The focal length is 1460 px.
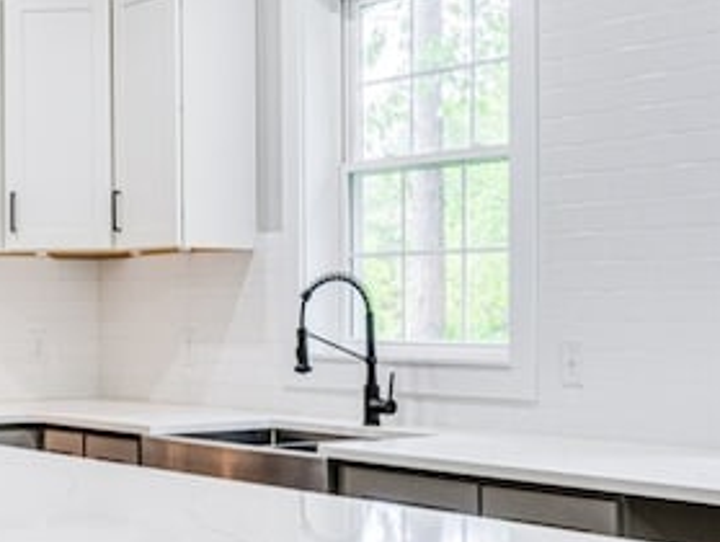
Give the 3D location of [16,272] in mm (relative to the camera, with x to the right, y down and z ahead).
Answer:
(-1271, 3, 5326)

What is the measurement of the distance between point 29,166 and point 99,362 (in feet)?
3.14

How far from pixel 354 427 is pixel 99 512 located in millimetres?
2137

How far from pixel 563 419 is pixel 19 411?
185 cm

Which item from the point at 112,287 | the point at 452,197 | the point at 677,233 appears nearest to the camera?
the point at 677,233

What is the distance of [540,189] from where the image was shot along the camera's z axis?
13.0ft

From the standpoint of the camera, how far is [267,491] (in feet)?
7.77

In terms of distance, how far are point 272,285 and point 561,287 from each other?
1234mm

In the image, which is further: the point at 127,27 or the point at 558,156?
the point at 127,27

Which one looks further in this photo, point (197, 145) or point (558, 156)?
point (197, 145)

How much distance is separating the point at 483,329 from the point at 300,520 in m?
2.28

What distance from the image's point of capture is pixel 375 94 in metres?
4.69

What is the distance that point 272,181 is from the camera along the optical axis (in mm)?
4833

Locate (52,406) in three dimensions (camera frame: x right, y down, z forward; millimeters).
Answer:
(-1080, 477, 5059)

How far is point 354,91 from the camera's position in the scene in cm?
474

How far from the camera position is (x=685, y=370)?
3589 mm

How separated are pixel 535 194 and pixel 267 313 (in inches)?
47.3

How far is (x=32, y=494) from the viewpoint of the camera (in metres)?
2.26

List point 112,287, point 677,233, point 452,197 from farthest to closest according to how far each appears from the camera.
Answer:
point 112,287
point 452,197
point 677,233

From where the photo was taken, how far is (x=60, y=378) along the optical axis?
17.8 ft

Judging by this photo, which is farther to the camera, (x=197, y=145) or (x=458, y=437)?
(x=197, y=145)

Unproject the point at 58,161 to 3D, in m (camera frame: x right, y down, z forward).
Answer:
(-1.03, -0.38, 4.95)

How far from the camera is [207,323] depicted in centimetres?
506
